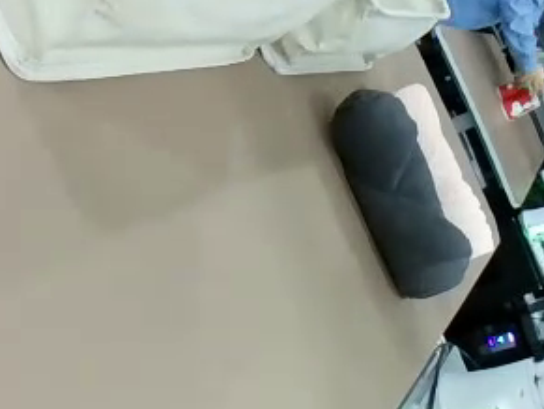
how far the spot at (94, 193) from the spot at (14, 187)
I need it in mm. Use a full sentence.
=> The spot at (14, 187) lies at a distance from the spot at (94, 193) of about 56mm.
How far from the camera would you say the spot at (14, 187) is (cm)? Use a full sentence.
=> Looking through the camera, the spot at (14, 187) is about 32.2cm away.
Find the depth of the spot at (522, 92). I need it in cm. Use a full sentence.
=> In camera coordinates, the spot at (522, 92) has a depth of 239.3cm.
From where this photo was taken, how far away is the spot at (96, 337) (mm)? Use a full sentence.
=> The distance between the lens and the spot at (96, 337) is 331mm.
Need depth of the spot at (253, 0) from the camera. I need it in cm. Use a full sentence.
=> Measured from the camera, the spot at (253, 0) is 42.2cm away.
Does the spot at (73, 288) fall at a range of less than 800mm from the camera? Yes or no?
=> Yes.
